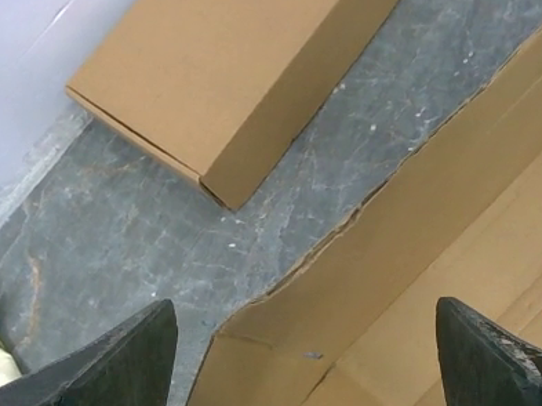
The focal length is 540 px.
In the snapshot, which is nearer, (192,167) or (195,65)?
(192,167)

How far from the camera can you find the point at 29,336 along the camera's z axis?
19.14 inches

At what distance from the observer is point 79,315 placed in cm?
47.6

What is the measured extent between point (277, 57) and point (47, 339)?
31.3 cm

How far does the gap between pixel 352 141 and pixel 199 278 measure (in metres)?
0.170

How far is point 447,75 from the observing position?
443 millimetres

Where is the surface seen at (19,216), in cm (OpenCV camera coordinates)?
(-24.8, 1.4, 54.8)

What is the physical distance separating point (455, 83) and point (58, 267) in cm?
38.7

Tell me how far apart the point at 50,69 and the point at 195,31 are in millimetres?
149

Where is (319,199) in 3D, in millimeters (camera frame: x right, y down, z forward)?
(40, -2, 439)

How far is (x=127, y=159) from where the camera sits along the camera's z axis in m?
0.528

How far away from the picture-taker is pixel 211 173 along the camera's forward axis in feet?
1.364

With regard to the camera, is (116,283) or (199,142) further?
(116,283)

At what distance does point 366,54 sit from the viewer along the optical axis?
48.0 cm

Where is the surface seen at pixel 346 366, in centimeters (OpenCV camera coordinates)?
(5.4, 11.7, 37.7)

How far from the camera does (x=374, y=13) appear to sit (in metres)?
0.471

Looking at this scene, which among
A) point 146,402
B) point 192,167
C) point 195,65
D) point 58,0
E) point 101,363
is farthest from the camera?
point 58,0

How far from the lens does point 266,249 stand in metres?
0.438

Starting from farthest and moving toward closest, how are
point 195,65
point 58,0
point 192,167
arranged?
point 58,0 > point 195,65 > point 192,167

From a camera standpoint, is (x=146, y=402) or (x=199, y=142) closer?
(x=146, y=402)

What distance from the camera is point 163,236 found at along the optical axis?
0.478 metres

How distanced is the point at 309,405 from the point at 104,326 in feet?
0.640

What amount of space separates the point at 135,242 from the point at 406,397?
10.55 inches
